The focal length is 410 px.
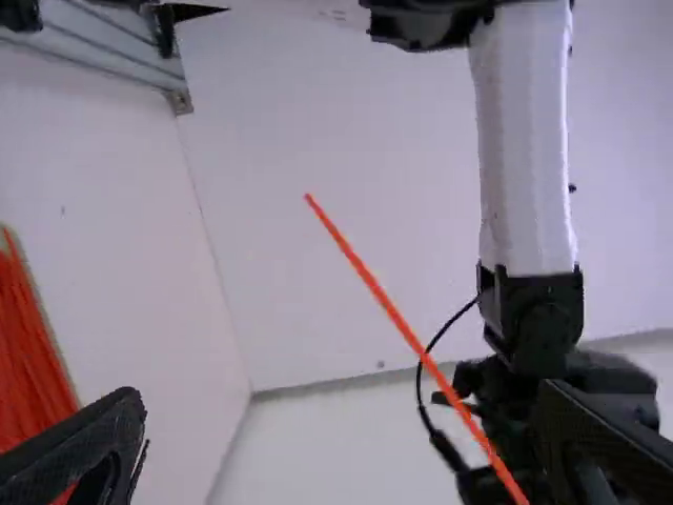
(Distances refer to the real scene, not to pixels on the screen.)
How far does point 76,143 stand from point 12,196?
0.128 metres

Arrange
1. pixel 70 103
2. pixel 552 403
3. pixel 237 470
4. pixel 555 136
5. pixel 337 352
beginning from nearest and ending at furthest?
pixel 552 403, pixel 555 136, pixel 70 103, pixel 237 470, pixel 337 352

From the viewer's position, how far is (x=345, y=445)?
2.485 feet

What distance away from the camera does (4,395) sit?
341 millimetres

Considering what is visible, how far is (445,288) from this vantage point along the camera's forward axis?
860mm

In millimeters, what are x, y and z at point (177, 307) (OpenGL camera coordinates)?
(-262, -82, -670)

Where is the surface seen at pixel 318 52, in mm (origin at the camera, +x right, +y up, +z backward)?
(-36, 375, -751)

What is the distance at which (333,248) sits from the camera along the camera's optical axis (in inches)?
33.33

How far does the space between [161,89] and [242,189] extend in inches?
8.82

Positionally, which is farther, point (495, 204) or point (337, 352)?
point (337, 352)

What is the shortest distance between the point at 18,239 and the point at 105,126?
23.6 cm

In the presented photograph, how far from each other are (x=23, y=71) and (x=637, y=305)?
1.083 metres

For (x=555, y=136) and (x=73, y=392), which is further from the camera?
(x=73, y=392)

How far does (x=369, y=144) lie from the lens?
2.589ft

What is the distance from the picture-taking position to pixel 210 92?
0.774m

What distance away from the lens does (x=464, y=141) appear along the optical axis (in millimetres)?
781

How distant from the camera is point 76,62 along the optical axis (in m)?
0.499
